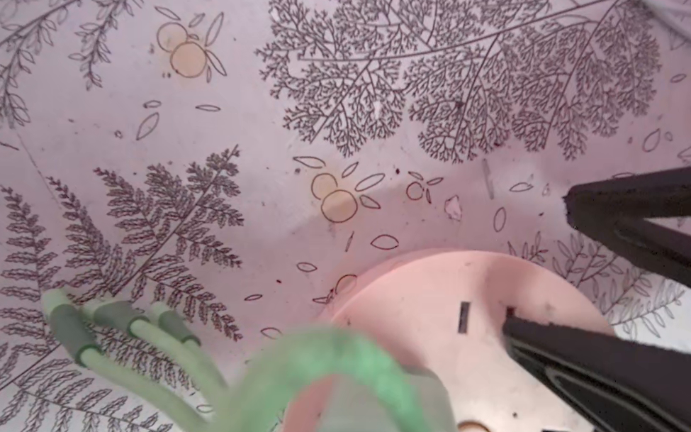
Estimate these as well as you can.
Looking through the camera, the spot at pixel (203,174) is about 147 millimeters away.
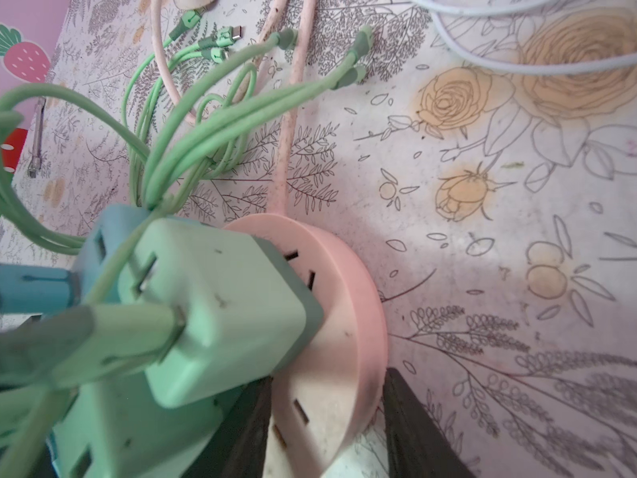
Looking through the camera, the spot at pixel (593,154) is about 83 millimeters away.
